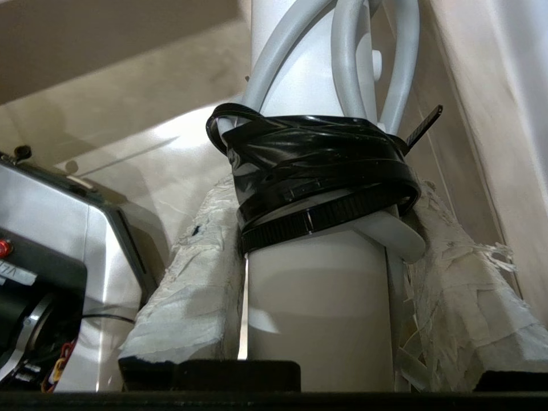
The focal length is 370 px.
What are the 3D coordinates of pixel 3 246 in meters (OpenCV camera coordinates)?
(-0.421, 0.064, 0.583)

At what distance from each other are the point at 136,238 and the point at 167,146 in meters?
0.205

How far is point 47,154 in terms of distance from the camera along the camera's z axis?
28.76 inches

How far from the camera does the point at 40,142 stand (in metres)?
0.724

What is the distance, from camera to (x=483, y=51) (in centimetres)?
28.3

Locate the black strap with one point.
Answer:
[319,165]

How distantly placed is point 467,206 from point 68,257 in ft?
1.889

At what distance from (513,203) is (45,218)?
0.629 m

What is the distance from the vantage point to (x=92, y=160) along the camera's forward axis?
2.470ft

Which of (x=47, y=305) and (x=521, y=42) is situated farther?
(x=47, y=305)

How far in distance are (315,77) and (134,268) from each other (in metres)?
0.586

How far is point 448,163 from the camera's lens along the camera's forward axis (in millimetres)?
354

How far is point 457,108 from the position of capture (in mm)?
323

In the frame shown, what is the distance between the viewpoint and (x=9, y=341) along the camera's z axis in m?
0.626

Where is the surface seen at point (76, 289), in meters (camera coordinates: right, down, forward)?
(-0.323, 0.137, 0.608)

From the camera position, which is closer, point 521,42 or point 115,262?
point 521,42

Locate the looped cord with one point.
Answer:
[349, 51]

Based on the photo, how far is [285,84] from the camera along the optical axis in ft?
0.392
